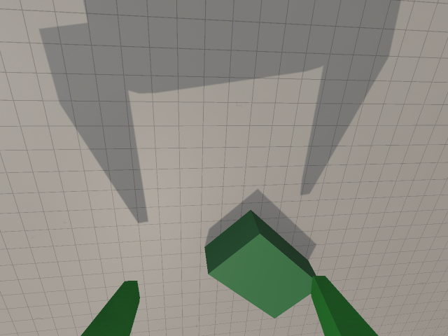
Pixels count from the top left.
lateral offset of the block @ (260,265) from the gripper fingers, in centimetres?
Right by 1.9 centimeters
Distance the end effector must still advance to draw even with the block @ (260,265), in centimetres?
1.9 centimeters
